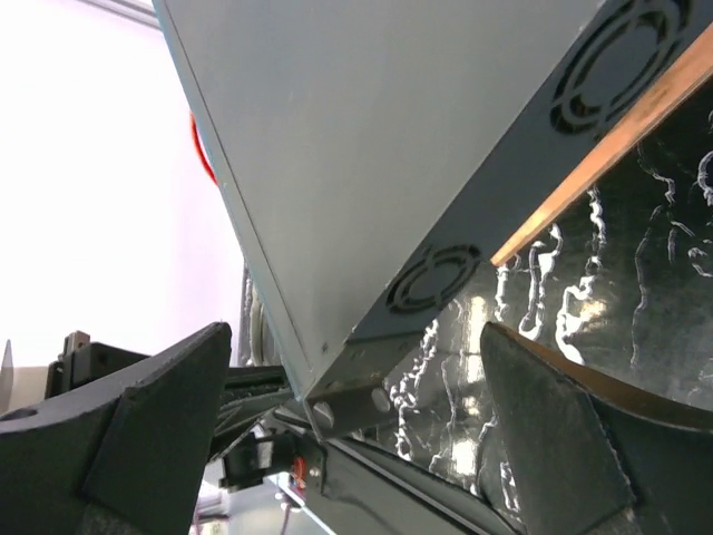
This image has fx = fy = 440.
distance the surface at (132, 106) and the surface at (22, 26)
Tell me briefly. It's about 7.4 inches.
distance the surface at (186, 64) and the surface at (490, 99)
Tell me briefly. It's about 10.9 inches.
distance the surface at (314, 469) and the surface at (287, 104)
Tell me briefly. It's about 24.8 inches.
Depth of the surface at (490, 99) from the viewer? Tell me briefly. Roughly 4.2 inches from the viewpoint.
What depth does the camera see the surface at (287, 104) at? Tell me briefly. Around 7.5 inches.
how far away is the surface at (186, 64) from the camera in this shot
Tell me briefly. I'd say 12.2 inches.
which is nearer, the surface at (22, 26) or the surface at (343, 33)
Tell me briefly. The surface at (343, 33) is nearer.
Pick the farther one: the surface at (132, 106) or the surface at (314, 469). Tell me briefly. The surface at (132, 106), by depth.
